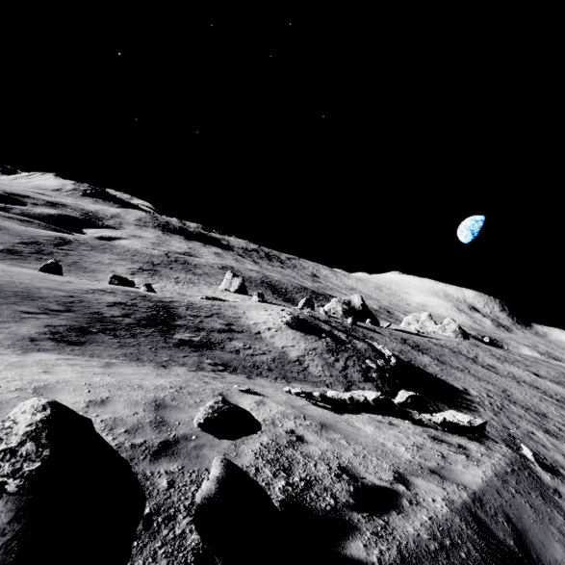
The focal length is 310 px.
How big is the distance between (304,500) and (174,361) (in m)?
9.88

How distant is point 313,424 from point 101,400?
15.6 ft

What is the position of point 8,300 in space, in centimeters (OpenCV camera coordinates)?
(-1223, 86, 1383)

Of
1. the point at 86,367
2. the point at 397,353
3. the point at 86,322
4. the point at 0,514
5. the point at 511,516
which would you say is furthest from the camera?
the point at 397,353

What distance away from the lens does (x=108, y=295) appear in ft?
71.0

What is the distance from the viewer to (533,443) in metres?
24.6

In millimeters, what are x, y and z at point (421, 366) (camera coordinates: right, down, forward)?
(18008, 10979, 39606)

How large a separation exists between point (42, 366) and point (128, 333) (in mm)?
7420

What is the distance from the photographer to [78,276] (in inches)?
1971

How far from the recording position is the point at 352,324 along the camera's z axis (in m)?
53.1

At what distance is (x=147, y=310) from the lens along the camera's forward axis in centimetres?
2075

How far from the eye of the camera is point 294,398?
10.9 meters

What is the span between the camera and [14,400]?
5073 mm

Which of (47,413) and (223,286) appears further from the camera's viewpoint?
(223,286)

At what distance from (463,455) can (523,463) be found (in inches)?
58.8

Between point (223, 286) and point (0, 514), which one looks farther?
point (223, 286)

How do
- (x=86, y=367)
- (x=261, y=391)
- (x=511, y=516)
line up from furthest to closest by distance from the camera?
(x=261, y=391) → (x=86, y=367) → (x=511, y=516)

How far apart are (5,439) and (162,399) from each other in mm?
4530

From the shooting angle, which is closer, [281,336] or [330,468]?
[330,468]

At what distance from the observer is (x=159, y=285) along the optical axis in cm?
5832

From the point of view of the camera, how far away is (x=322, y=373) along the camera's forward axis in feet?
70.0

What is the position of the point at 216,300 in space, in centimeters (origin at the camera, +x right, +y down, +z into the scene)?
(-896, 259, 4169)

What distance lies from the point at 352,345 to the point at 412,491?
27.1m
